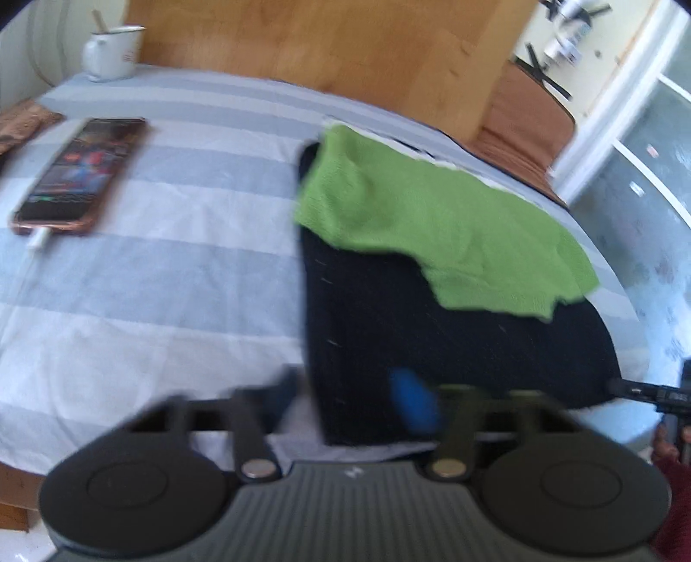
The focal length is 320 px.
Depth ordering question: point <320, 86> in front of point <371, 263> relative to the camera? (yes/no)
No.
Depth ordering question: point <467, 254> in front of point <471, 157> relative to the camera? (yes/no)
Yes.
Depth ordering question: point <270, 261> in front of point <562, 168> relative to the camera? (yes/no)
Yes.
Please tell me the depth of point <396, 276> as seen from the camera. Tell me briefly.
Roughly 22.6 cm from the viewpoint.
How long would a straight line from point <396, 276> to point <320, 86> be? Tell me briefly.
Looks like 48.7 cm.
